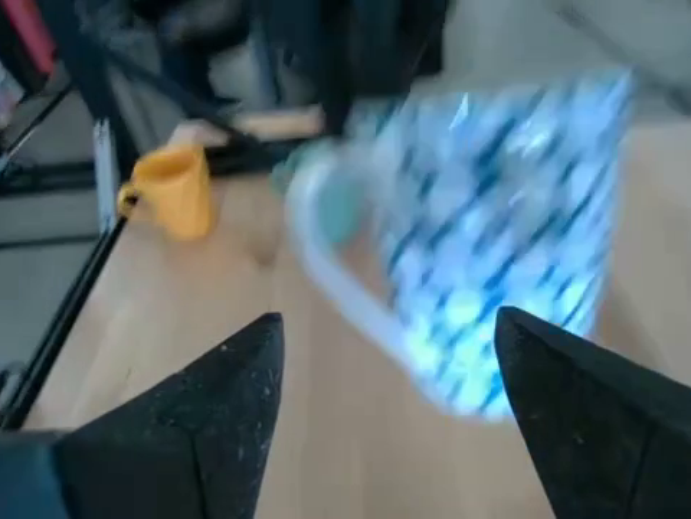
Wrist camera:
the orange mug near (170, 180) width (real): 111 mm
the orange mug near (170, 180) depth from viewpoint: 557 mm
